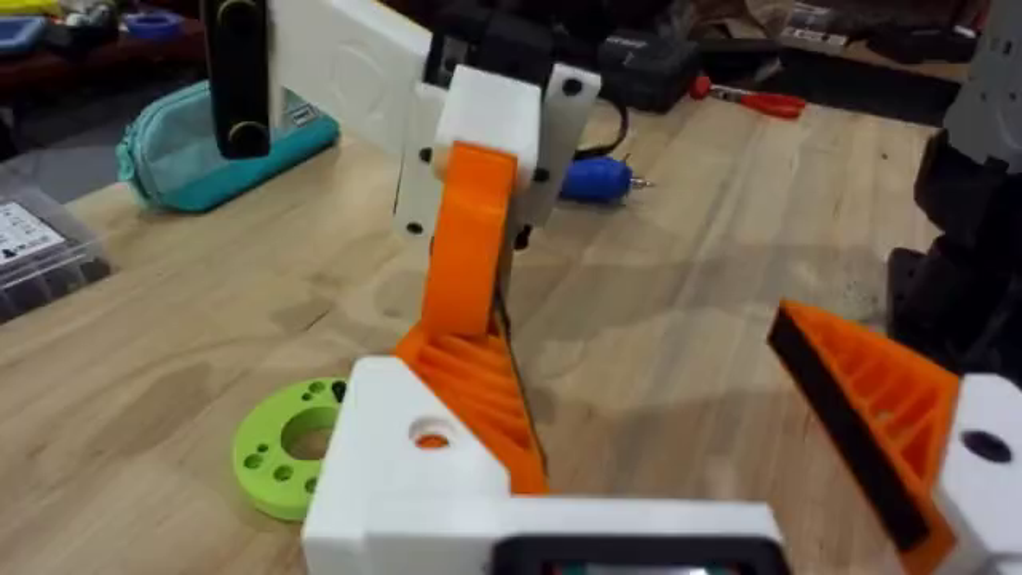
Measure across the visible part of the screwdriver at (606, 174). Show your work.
Real size ≈ 4.3 cm
Edges: (606, 157), (606, 202)
Size in pixels = 202 - 157 = 45 px
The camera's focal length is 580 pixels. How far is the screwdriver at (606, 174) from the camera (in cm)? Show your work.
Depth = focal length × real size / size in pixels = 580 × 4.3 / 45 = 55.4 cm
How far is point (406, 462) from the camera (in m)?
0.101
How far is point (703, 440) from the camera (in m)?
0.365
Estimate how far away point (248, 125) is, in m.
0.308
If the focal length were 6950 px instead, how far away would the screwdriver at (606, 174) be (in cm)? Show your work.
Depth = focal length × real size / size in pixels = 6950 × 4.3 / 45 = 664.1 cm
